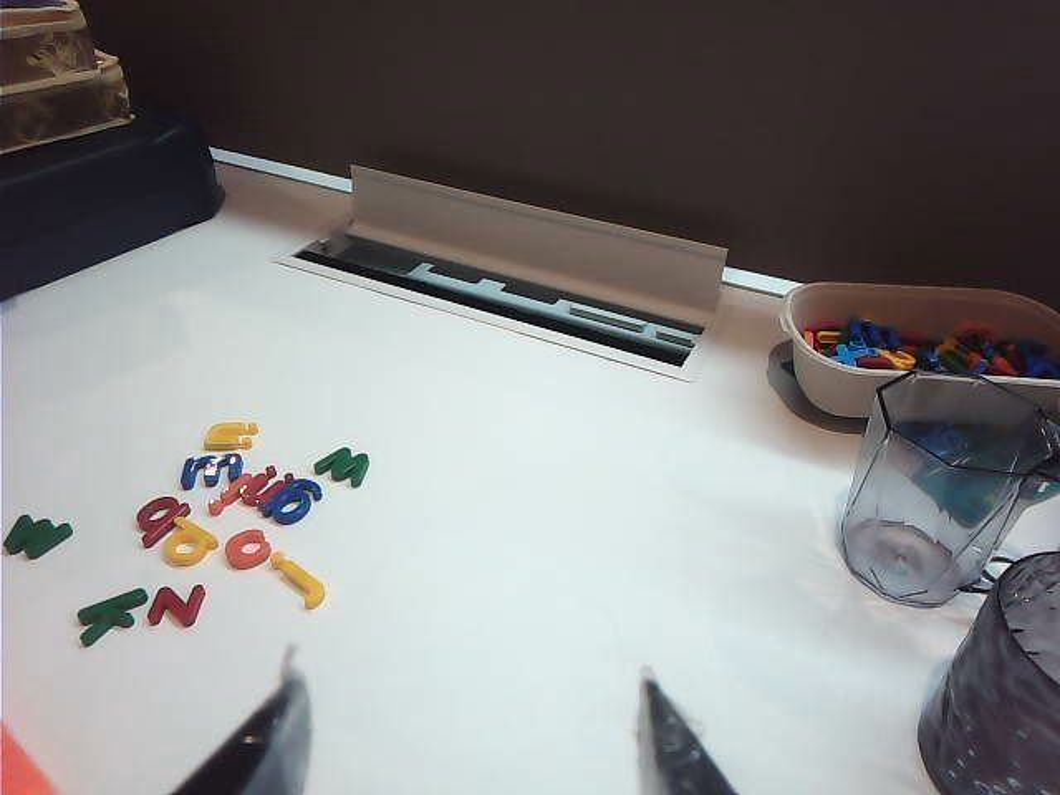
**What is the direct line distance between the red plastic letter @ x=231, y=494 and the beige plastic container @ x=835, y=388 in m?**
0.377 meters

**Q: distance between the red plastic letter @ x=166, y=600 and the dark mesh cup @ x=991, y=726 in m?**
0.376 meters

